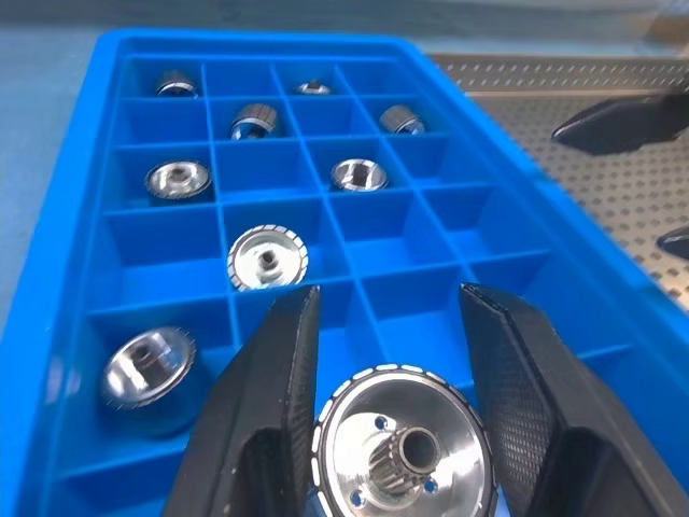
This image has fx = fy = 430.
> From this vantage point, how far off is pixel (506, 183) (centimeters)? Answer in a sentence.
In this image, the depth of pixel (506, 183) is roughly 24.4 centimeters.
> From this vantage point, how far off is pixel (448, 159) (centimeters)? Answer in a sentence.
In this image, the depth of pixel (448, 159) is roughly 29.3 centimeters.
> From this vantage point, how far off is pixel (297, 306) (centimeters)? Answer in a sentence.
In this image, the depth of pixel (297, 306) is roughly 10.5 centimeters.
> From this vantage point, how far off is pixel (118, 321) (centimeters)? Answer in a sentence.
In this image, the depth of pixel (118, 321) is roughly 16.3 centimeters.
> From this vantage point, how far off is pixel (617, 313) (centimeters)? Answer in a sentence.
In this image, the depth of pixel (617, 313) is roughly 18.3 centimeters.
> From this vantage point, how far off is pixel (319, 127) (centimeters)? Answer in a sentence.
In this image, the depth of pixel (319, 127) is roughly 31.7 centimeters.
